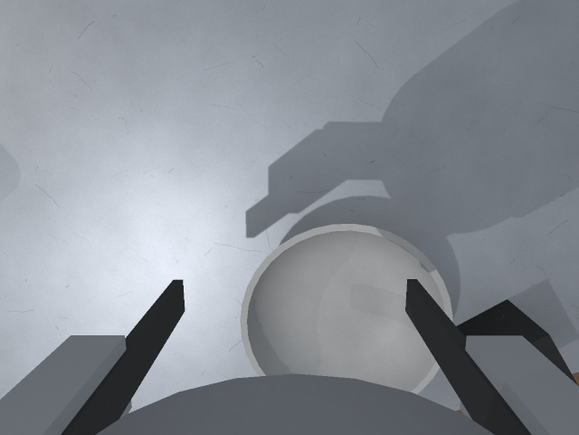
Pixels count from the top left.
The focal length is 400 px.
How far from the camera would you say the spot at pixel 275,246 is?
19.5 centimeters
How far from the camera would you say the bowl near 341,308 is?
19.5 centimeters
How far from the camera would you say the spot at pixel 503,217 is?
18.6 centimeters
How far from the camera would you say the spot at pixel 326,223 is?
19.1 centimeters
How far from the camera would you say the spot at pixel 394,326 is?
19.4 centimeters
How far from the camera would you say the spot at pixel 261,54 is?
17.7 centimeters
